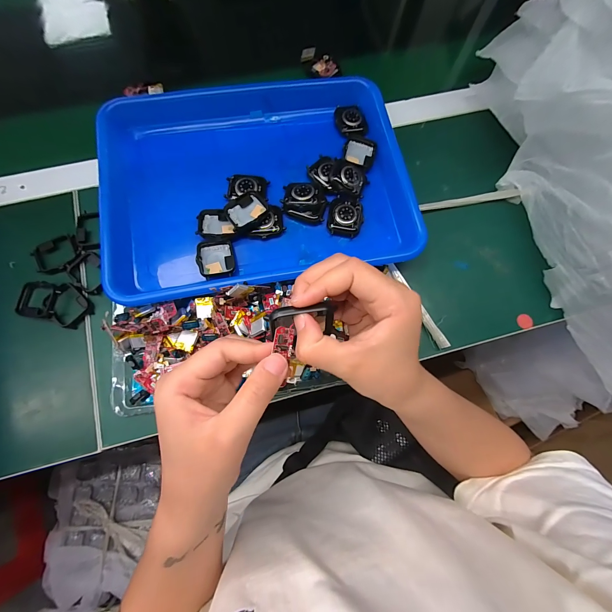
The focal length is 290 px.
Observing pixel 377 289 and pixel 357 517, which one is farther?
pixel 357 517

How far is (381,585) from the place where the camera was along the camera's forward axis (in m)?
0.192

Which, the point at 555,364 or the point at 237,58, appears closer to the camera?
the point at 555,364

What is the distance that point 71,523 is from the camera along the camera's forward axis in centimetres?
70.4

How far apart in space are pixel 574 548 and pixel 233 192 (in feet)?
1.317

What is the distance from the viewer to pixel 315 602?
18.2cm

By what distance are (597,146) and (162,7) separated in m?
1.096

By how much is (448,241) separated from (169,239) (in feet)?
1.024

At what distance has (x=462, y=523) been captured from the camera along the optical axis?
230mm

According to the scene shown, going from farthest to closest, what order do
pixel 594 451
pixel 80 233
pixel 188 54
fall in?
pixel 188 54 > pixel 594 451 > pixel 80 233

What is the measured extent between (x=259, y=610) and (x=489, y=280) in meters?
0.358

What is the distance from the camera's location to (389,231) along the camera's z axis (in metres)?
0.332

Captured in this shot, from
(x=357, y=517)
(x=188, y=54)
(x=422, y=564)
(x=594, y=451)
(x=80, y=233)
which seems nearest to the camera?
(x=422, y=564)

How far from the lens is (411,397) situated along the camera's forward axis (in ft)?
0.684

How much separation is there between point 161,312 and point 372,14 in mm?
2082

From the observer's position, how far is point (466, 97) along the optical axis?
15.27 inches

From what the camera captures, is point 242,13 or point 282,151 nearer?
point 282,151

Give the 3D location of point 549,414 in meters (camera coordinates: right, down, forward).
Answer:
(0.542, 0.243, 0.672)

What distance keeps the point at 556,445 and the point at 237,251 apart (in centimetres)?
80.0

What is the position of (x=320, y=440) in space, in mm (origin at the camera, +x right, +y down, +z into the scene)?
(18, 183, 395)

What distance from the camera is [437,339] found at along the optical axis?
0.313m

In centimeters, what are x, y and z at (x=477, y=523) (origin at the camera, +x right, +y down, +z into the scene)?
(13.4, 17.0, 23.2)

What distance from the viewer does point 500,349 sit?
68.2cm
